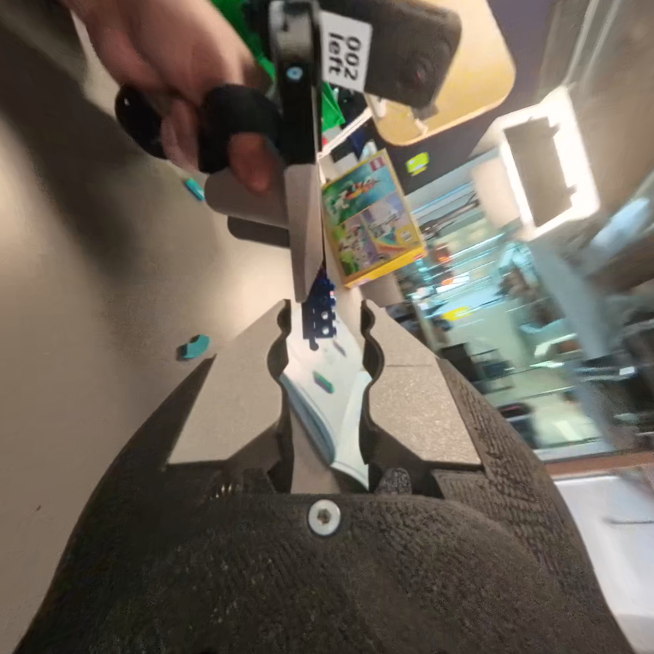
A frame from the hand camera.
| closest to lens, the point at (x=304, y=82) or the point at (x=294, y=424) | point at (x=304, y=82) |
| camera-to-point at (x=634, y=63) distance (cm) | 240.0 |
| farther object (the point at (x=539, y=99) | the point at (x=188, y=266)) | point at (x=539, y=99) |
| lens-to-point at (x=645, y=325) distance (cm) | 309.3 |
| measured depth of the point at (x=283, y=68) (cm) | 11.9 |
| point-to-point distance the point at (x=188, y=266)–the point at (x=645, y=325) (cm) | 469.9 |
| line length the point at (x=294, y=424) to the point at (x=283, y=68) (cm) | 21.5 |
